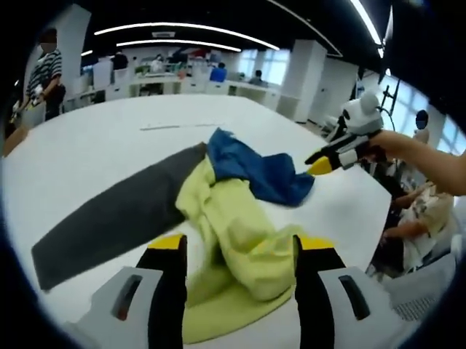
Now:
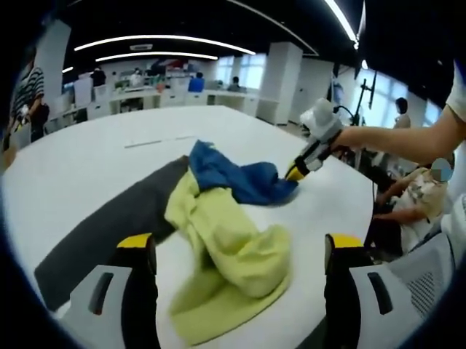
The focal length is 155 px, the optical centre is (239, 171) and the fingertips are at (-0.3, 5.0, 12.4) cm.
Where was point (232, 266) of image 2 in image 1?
[244, 265]
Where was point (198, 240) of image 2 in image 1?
[211, 233]
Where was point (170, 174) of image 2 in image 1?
[185, 161]
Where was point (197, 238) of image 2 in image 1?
[210, 231]
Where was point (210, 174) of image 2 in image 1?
[228, 164]
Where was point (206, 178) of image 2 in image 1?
[223, 168]
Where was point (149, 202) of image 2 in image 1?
[161, 187]
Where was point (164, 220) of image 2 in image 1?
[175, 208]
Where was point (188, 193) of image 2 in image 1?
[203, 181]
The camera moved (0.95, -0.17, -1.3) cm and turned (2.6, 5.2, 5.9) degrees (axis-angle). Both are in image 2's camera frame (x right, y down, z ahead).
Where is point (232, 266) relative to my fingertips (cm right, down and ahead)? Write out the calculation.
Same point in image 1: (244, 265)
Lens distortion: too large to triangulate
Depth by eye ≈ 14.1 cm
Right of the camera ≈ -0.7 cm
Down from the camera ≈ 10.1 cm
Offset = (right, down, depth) - fingertips = (-0.7, 10.1, 14.1) - (-0.3, 5.0, 12.4) = (-0.4, 5.1, 1.7) cm
Between the fingers? no
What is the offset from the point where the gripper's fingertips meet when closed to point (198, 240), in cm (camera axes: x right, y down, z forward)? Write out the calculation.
Same point in image 1: (211, 233)
Lens distortion: small
Without the rotation = (211, 233) rotated by (-2.6, -5.2, -5.9) degrees = (203, 246)
Shift in y = 246 - 240 = 6 px, too small to triangulate
Depth by eye ≈ 18.0 cm
Right of the camera ≈ -5.3 cm
Down from the camera ≈ 8.9 cm
Offset = (right, down, depth) - fingertips = (-5.3, 8.9, 18.0) - (-0.3, 5.0, 12.4) = (-5.0, 3.9, 5.6) cm
Between the fingers? no
